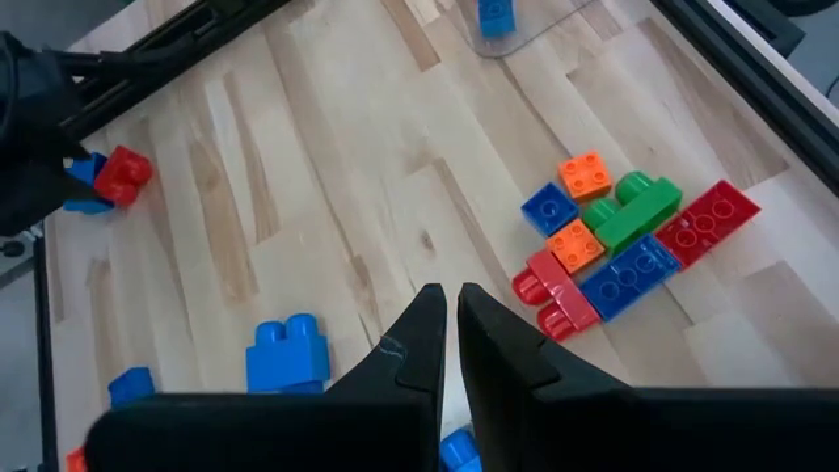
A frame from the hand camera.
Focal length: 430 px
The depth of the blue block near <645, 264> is 11.9 inches.
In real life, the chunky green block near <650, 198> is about 2.6 inches long.
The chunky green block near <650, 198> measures 1.6 inches across.
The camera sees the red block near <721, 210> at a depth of 11.7 inches.
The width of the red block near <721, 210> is 1.2 inches.
